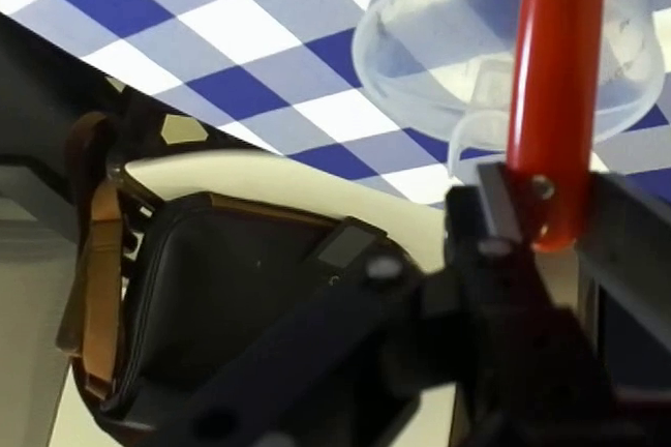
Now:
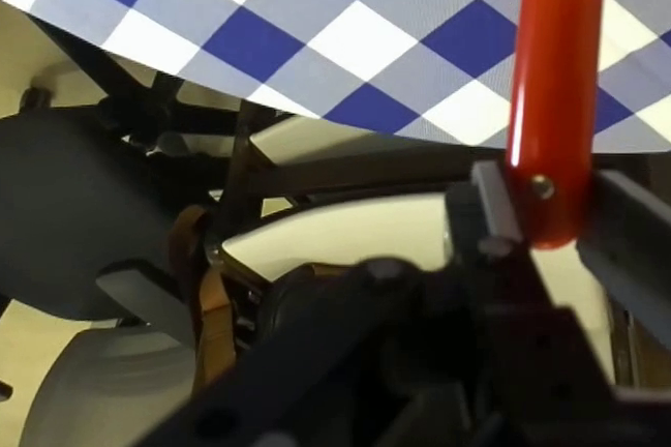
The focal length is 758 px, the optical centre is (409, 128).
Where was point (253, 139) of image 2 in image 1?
hidden
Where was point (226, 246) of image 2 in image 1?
[129, 168]
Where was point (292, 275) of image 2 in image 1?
[188, 200]
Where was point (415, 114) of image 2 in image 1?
[375, 173]
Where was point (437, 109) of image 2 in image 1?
[398, 176]
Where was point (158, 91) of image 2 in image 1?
out of view
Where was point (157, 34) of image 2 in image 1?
[146, 66]
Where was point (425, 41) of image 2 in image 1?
[407, 132]
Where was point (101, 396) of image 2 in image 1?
out of view
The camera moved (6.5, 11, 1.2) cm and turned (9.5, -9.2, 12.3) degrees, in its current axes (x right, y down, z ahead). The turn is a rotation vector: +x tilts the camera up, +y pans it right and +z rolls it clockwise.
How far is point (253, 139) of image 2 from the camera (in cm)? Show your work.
Match in image 1: hidden, so can't triangulate
Estimated depth ~ 103.1 cm
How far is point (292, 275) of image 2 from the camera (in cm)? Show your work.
Match in image 1: (188, 200)
Lens distortion: small
With the camera's turn undone = (188, 200) rotated by (-9.5, 9.2, -12.3) degrees = (343, 358)
Disparity in y = 358 - 275 = 83 px
Pixels from centre = 358 - 128 = 230 px
Depth = (focal length * move down - pixels from centre * move ahead) / disparity = (758 * 11 - 230 * 1.2) / 83 = (8338 - 276) / 83 = 8062 / 83 = 97.1 cm
